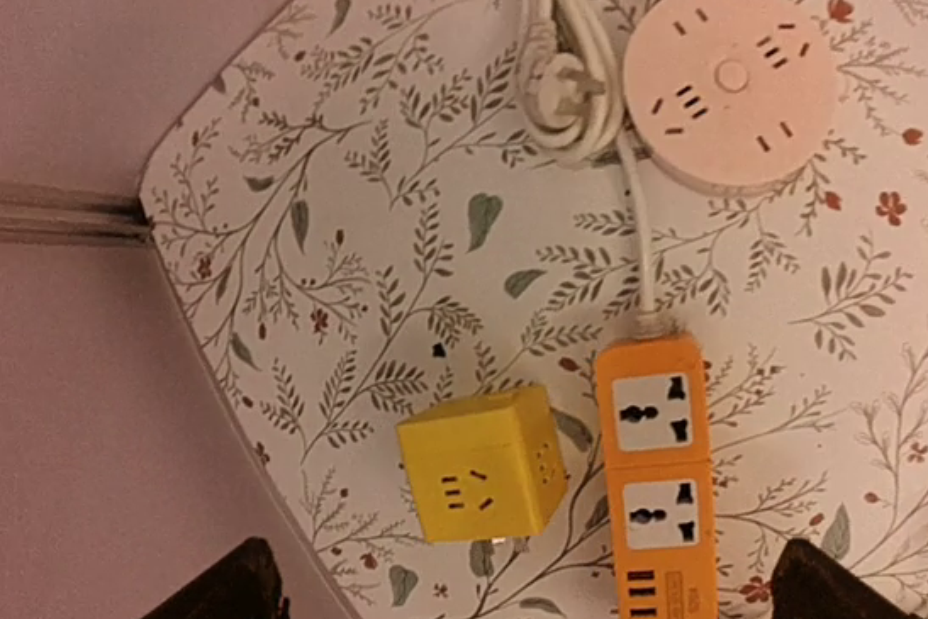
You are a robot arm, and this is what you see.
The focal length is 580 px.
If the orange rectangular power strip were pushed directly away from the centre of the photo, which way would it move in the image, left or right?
right
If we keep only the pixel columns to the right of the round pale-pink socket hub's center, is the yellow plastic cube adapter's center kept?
no
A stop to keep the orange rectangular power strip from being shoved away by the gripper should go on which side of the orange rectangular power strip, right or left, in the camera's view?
right
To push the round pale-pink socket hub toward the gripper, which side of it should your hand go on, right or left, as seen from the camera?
right
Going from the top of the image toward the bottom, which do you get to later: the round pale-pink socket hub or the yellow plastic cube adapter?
the yellow plastic cube adapter
